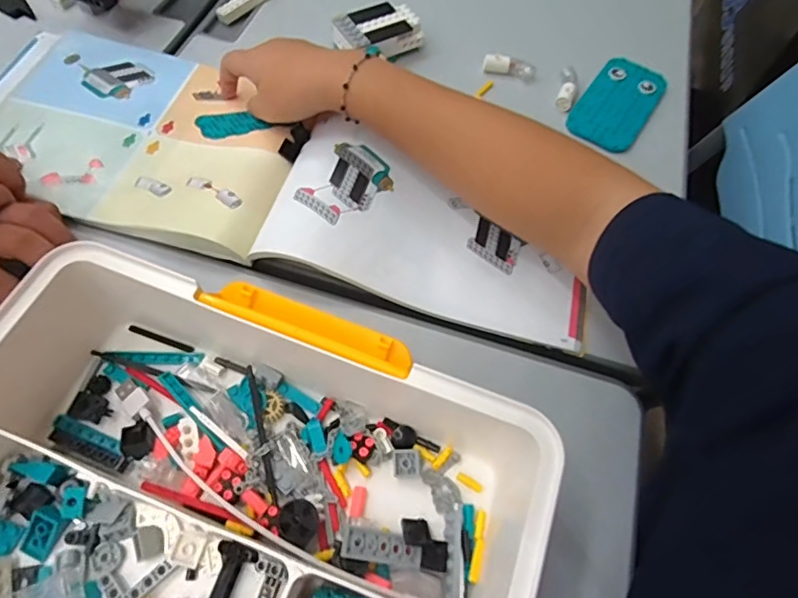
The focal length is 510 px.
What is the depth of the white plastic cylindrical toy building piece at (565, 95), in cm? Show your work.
Edge pixels: (574, 82), (559, 110)
Real size: about 3.0 cm
Apparent size = sqrt((574 - 559)^2 + (110 - 82)^2) = 32 px
Distance = focal length * real size / apparent size = 510 * 3.0 / 32 = 47.8 cm
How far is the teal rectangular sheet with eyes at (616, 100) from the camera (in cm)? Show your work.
Edge pixels: (641, 65), (590, 144)
Real size: about 9.0 cm
Apparent size = sqrt((641 - 590)^2 + (144 - 65)^2) = 94 px
Distance = focal length * real size / apparent size = 510 * 9.0 / 94 = 48.8 cm
